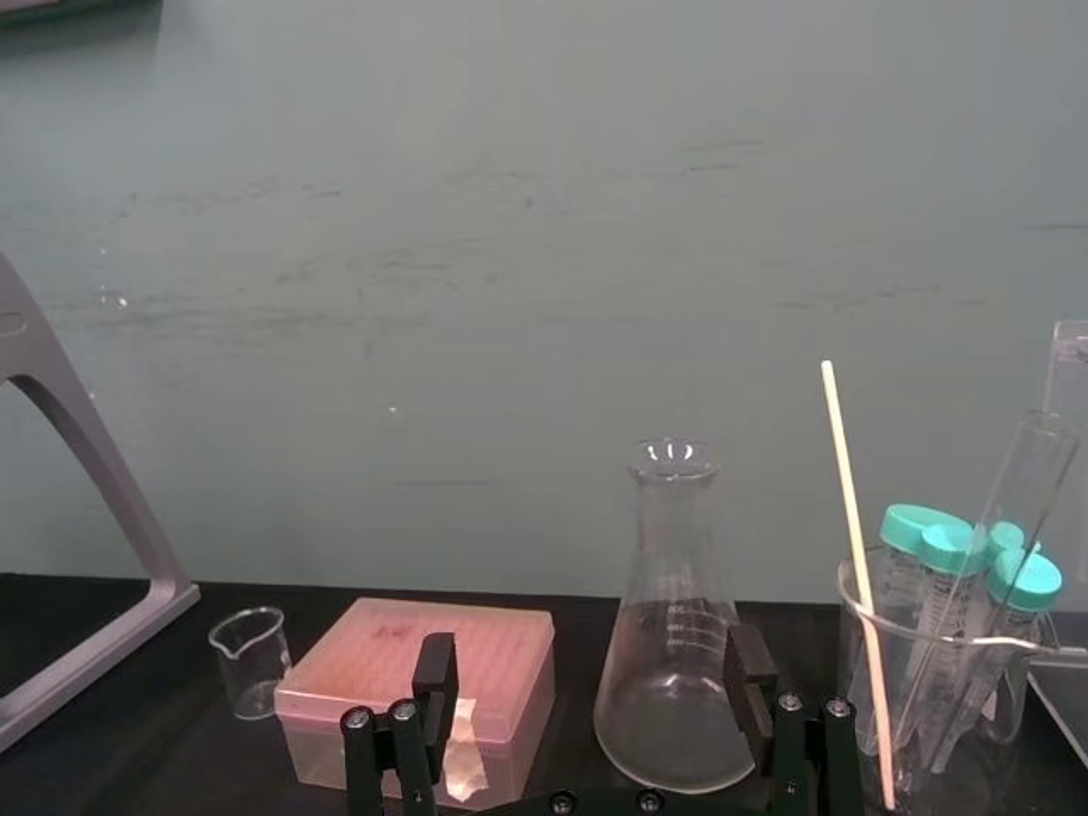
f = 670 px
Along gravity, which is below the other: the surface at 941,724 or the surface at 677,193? the surface at 941,724
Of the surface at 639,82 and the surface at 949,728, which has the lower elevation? the surface at 949,728
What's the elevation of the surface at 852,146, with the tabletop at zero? 28.6 centimeters
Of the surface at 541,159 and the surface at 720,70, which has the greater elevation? the surface at 720,70
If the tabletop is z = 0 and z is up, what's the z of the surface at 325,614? 0.0 centimeters
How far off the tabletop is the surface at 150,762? 0.0 centimeters
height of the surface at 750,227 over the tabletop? 22.5 centimeters
